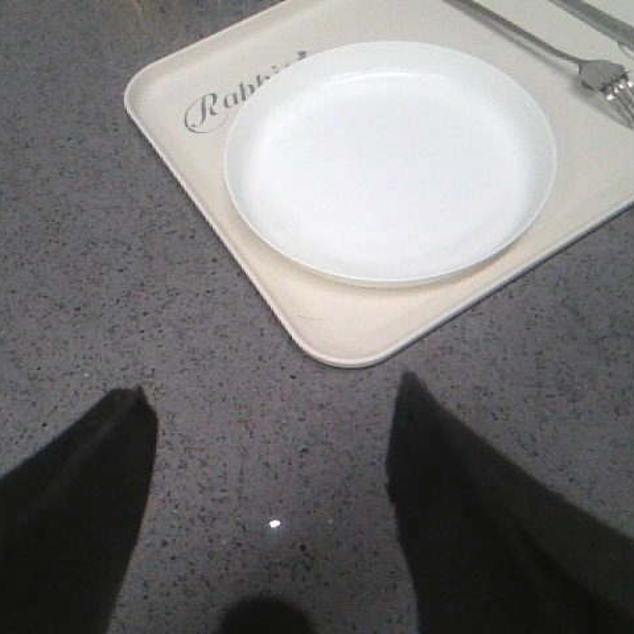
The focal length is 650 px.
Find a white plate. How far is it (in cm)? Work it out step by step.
Location: (390, 164)
Endpoints: (225, 164), (554, 164)
Size in pixels = 554 - 225 = 329 px
Physical size ≈ 18.2 cm
Distance from the camera = focal length × physical size / size in pixels = 650 × 18.2 / 329 = 36.0 cm
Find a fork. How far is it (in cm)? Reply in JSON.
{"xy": [601, 75], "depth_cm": 40.1}
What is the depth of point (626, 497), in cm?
27.2
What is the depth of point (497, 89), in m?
0.393
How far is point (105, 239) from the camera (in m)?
0.380
